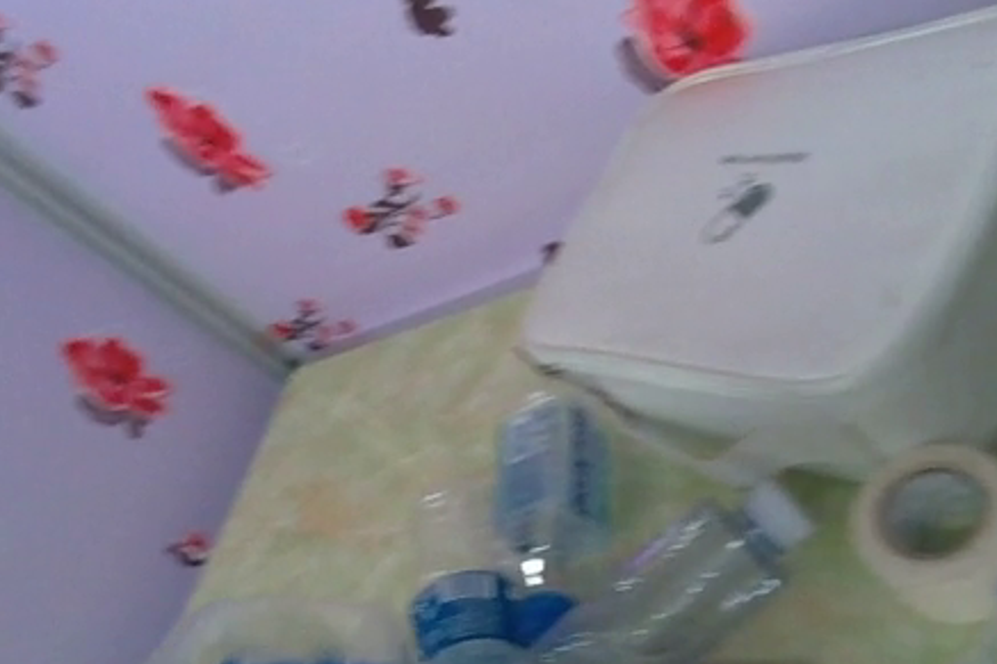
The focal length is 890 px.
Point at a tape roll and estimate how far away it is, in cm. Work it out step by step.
Location: (941, 528)
Edge pixels: (899, 594), (987, 455)
Apparent size = √((987 − 899)² + (594 − 455)²) = 165 px
Actual size ≈ 6.7 cm
Depth = focal length × actual size / apparent size = 890 × 6.7 / 165 = 36.1 cm
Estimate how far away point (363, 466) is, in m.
0.75
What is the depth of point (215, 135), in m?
0.76
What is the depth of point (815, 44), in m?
0.54
